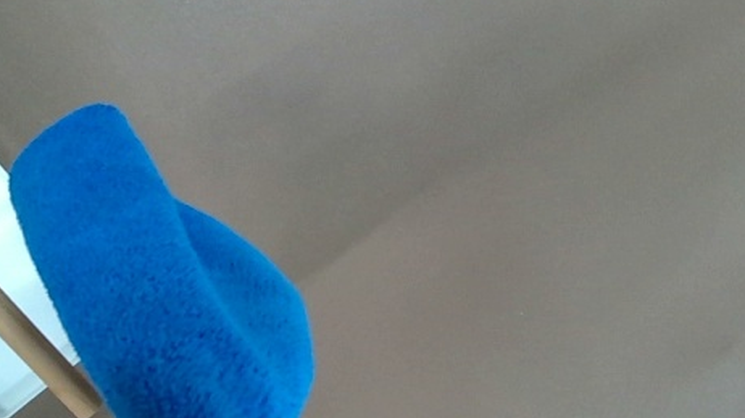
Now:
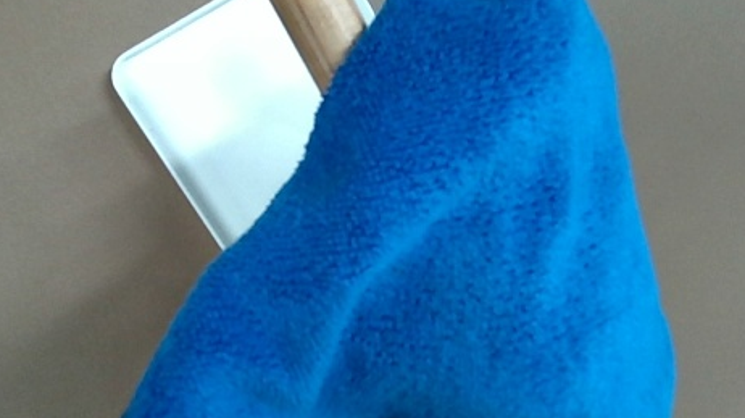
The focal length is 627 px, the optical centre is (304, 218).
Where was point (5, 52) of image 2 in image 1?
out of view
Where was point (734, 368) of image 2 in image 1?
hidden
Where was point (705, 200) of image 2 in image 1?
[237, 173]
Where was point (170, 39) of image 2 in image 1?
out of view
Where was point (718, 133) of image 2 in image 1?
[239, 118]
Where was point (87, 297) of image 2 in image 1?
out of view
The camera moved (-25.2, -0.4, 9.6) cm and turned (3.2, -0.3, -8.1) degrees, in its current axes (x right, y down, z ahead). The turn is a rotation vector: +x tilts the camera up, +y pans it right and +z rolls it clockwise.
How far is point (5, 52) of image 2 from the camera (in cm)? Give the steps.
Match in image 1: out of view, so can't triangulate
Estimated depth ≈ 22.6 cm
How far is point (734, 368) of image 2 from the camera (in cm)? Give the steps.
Match in image 1: hidden, so can't triangulate
Estimated depth ≈ 34.4 cm
